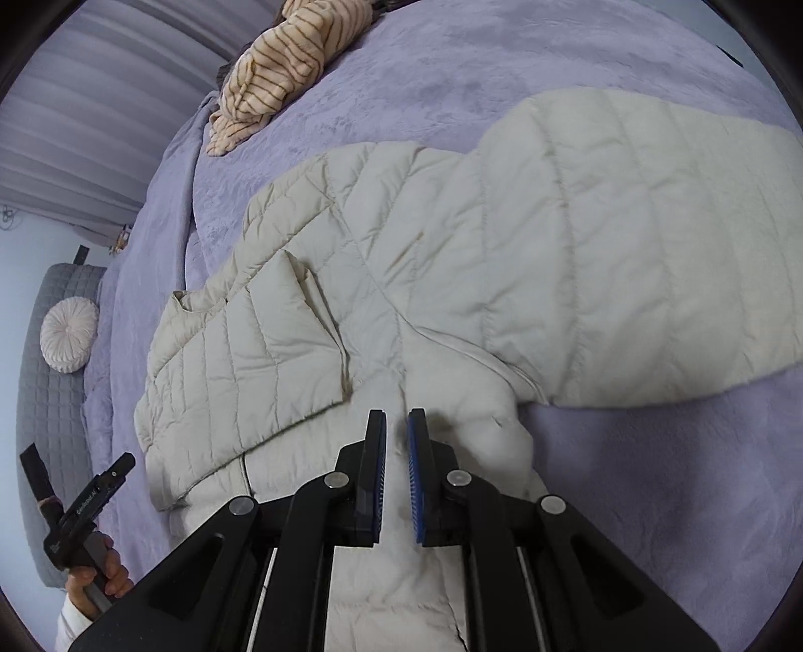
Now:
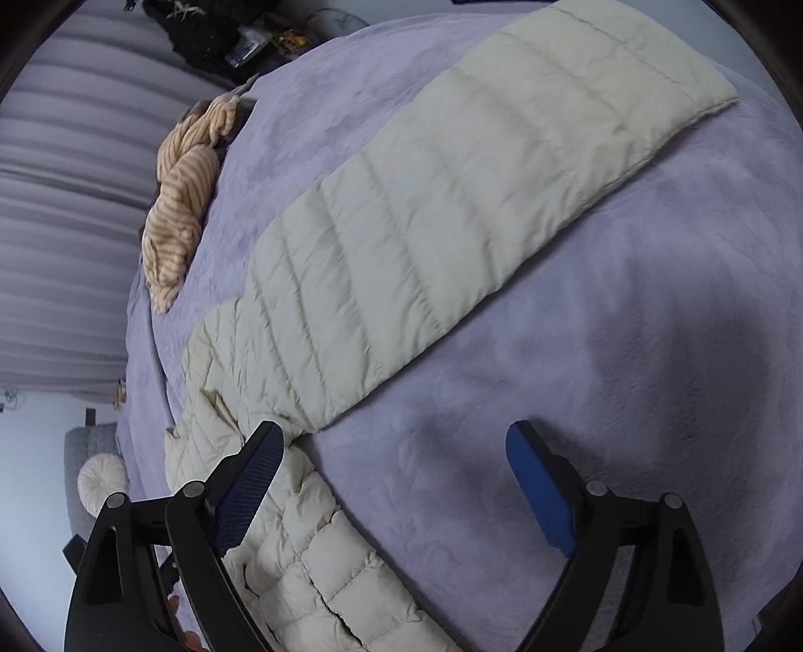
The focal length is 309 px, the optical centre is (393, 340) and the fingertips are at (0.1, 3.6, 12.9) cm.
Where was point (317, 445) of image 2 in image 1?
[541, 425]
